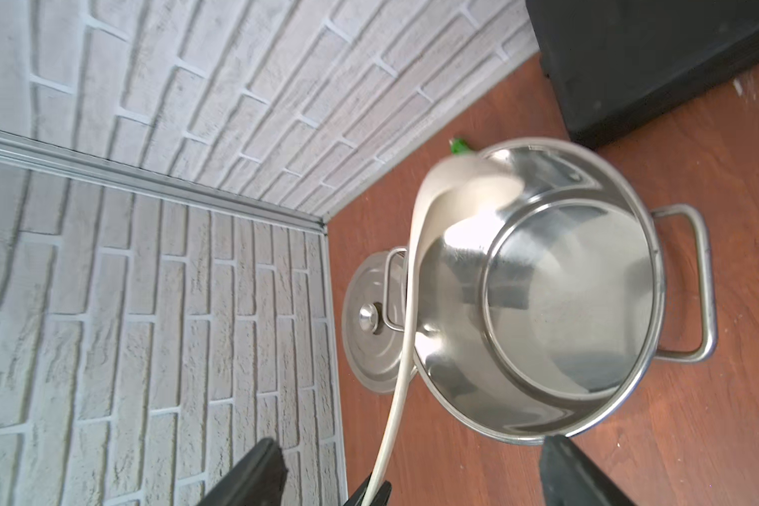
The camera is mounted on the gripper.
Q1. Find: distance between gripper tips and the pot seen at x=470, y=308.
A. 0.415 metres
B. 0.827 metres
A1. A. 0.415 metres

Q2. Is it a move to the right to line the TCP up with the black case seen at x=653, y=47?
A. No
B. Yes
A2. B. Yes

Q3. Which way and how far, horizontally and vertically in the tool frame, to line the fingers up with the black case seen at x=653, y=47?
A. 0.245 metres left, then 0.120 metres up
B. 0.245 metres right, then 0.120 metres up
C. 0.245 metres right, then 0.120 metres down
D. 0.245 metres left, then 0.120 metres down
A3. B. 0.245 metres right, then 0.120 metres up

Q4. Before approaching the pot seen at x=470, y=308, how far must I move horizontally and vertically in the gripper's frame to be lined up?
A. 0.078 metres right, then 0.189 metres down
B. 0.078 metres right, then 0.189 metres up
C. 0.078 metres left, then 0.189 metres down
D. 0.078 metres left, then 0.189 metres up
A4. A. 0.078 metres right, then 0.189 metres down

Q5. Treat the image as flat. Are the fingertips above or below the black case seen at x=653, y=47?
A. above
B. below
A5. B. below

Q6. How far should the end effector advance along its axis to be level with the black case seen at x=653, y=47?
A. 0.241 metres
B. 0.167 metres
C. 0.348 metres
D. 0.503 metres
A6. C. 0.348 metres

